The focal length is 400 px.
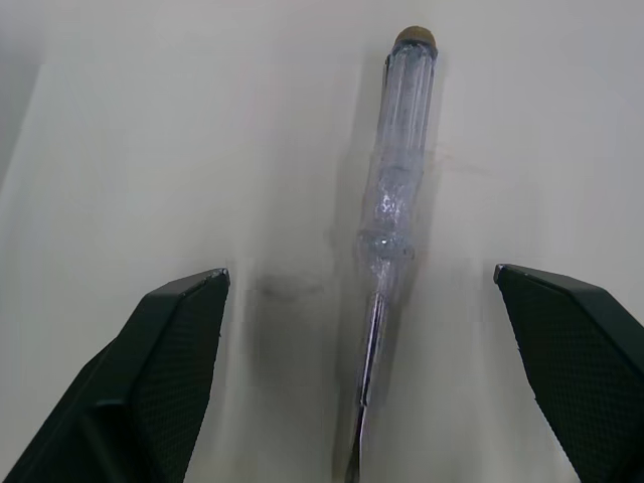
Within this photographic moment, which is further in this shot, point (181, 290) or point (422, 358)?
point (422, 358)

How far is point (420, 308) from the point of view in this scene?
0.104m

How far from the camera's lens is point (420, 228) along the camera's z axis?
108mm

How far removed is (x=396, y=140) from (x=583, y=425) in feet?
0.264

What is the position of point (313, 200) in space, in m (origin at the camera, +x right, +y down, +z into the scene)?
(-0.003, -0.012, 0.112)

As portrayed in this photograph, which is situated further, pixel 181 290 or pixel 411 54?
pixel 411 54

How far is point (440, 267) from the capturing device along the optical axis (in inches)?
4.17

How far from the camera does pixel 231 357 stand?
0.104 m

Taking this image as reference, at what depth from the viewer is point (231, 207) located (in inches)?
4.48

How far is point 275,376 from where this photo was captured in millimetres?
102

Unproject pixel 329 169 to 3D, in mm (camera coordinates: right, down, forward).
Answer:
(2, -21, 114)

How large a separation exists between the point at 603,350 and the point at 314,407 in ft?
0.212

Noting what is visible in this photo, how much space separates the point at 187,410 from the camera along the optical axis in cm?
7.2

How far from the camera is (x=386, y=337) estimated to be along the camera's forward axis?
0.103m

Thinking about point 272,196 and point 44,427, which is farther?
point 272,196

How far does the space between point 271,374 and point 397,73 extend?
0.306 feet
